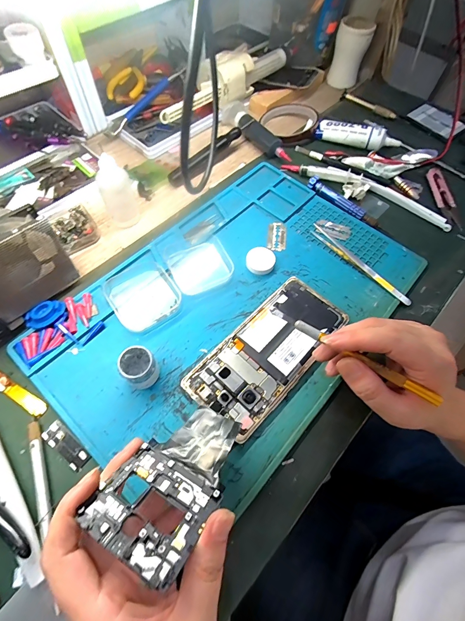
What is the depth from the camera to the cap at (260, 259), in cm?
34.8
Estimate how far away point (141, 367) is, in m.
0.261
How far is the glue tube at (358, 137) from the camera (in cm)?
45.7
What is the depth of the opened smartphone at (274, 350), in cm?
29.7
